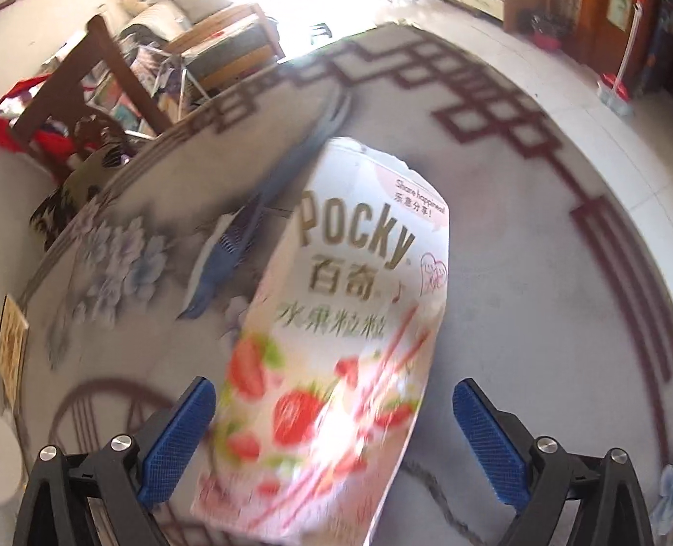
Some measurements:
1. What distance separates the point at (128,87) from the point at (348,125) (inches)? Digits only.
22.4
2. Going by depth from the camera, is the point at (128,87) the nearer one relative to the point at (159,204)? Return a boolean.
false
3. Is the point at (107,437) farther from the camera than the point at (515,261), or is it the other way around?
point at (107,437)
4. Distance of the point at (189,162) from the lens (inches)? Digits only.
9.0
5. Find the distance between the point at (252,362) and the camera. Use inches. Digits only.
3.3
